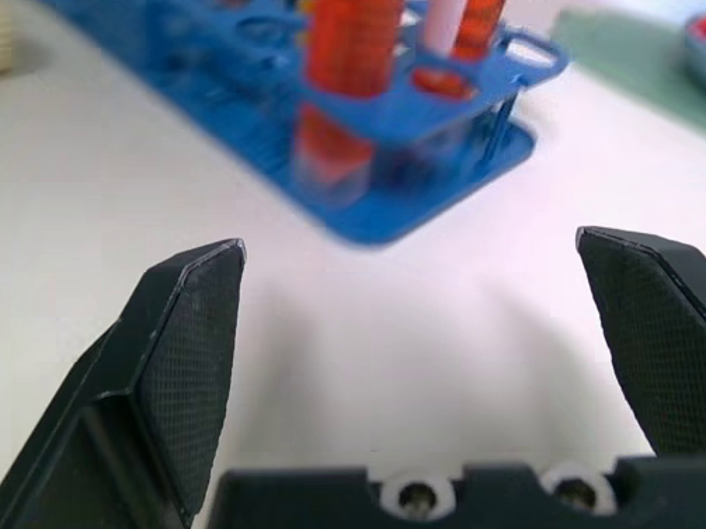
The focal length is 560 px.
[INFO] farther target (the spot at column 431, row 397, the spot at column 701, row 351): the spot at column 431, row 397
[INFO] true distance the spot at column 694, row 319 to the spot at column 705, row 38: 39.9 cm
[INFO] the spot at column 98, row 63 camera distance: 24.3 cm
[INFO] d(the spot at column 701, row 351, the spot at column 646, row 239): 2.4 cm
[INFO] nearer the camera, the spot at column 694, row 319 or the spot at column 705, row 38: the spot at column 694, row 319
